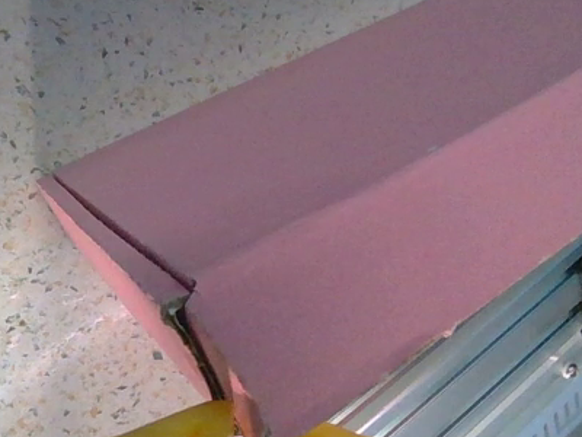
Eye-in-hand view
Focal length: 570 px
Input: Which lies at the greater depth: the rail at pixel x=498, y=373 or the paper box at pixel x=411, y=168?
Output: the rail
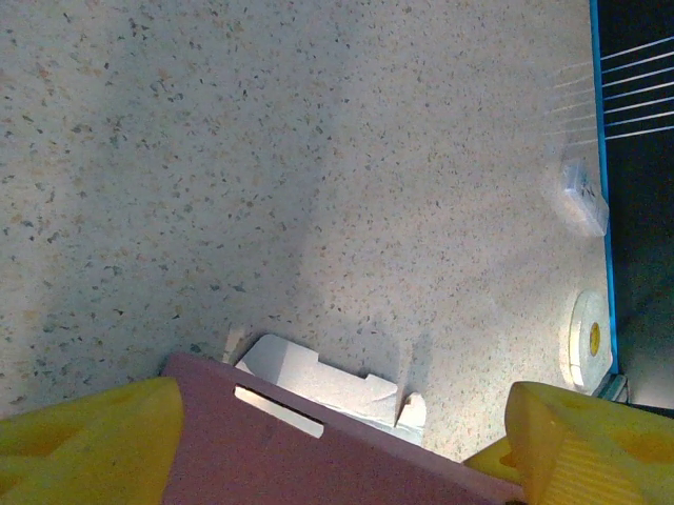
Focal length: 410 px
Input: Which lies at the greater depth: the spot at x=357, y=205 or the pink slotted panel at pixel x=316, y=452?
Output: the spot at x=357, y=205
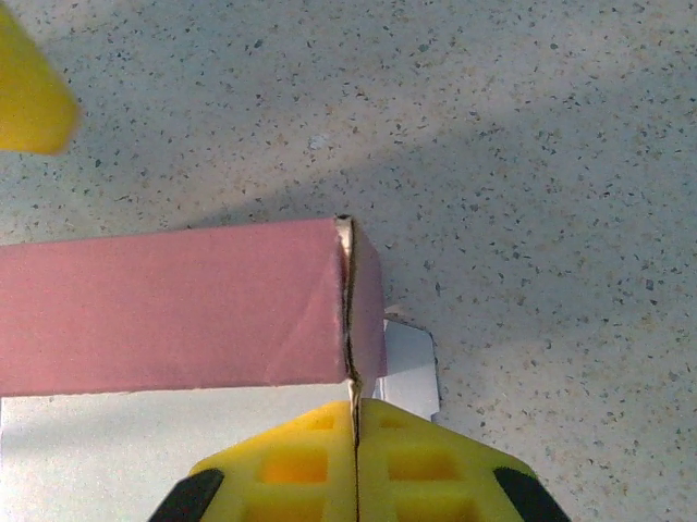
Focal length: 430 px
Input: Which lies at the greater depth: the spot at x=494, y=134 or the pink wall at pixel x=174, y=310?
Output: the spot at x=494, y=134
